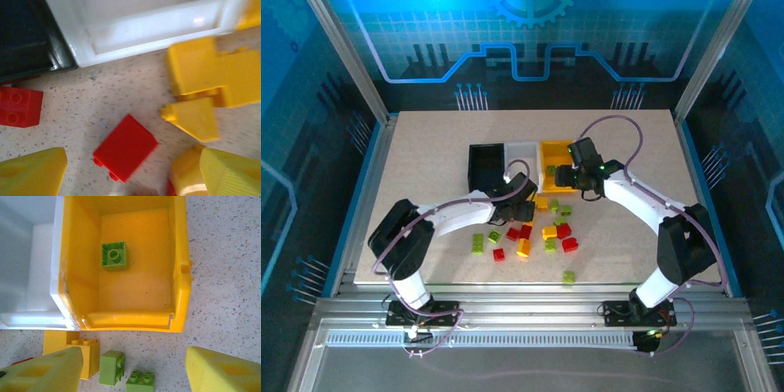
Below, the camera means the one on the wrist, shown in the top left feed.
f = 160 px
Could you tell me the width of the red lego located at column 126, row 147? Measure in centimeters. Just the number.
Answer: 3.9
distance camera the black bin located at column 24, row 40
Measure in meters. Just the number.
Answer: 0.101
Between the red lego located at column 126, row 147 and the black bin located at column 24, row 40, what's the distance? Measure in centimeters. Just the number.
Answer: 9.7
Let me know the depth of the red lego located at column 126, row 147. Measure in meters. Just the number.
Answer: 0.113
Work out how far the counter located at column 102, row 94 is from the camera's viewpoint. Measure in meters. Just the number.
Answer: 0.146
